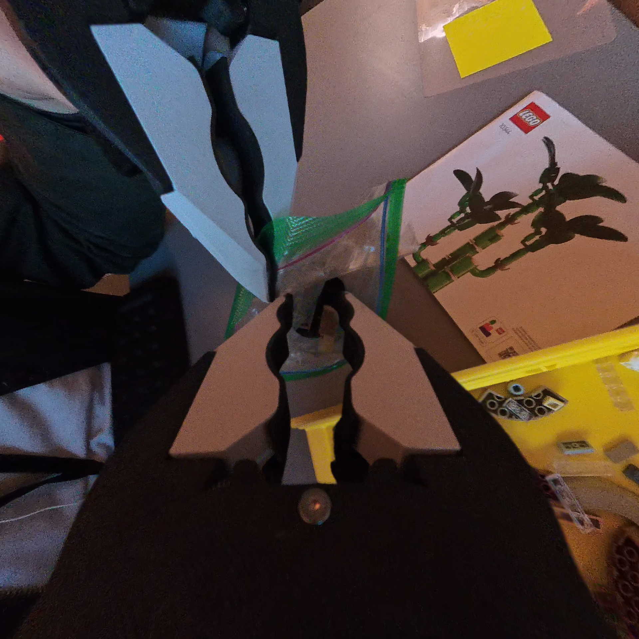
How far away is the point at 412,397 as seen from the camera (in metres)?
0.08

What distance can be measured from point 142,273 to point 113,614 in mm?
393

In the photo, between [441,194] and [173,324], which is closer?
[441,194]

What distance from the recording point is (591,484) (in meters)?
0.17

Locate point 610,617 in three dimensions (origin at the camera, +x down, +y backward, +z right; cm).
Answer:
(17.2, -15.5, 16.9)

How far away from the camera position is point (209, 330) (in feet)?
0.99

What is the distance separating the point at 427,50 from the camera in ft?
0.94

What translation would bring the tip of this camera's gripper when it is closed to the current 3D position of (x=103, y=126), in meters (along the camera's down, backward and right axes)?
(-0.043, 0.075, -0.061)

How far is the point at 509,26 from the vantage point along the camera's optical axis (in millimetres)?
262

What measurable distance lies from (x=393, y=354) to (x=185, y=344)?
0.28m

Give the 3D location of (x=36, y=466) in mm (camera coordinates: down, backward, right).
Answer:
(129, -235, -248)

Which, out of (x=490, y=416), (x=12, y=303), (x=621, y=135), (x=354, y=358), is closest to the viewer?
(x=490, y=416)

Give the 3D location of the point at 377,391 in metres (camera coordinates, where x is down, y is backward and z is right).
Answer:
(0.021, -0.079, 0.017)

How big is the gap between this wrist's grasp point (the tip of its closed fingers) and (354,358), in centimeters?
5.9

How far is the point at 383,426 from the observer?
2.70 inches

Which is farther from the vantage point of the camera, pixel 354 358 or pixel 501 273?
pixel 501 273

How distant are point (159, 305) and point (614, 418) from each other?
16.22 inches

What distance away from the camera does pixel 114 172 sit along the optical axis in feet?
0.70

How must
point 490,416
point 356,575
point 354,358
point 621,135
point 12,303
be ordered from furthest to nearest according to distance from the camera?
point 12,303 → point 621,135 → point 354,358 → point 490,416 → point 356,575

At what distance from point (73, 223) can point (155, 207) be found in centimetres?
7.2

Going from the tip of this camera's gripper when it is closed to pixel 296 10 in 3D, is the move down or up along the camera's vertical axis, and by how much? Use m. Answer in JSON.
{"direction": "up", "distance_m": 0.107}

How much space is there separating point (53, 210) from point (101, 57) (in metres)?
0.24

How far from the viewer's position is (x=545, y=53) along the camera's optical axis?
0.804 ft

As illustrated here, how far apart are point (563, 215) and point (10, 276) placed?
504 mm

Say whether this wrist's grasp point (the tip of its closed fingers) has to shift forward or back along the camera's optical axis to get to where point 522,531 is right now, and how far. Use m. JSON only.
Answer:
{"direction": "back", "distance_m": 0.103}

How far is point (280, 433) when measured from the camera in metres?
0.07

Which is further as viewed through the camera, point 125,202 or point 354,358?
point 125,202
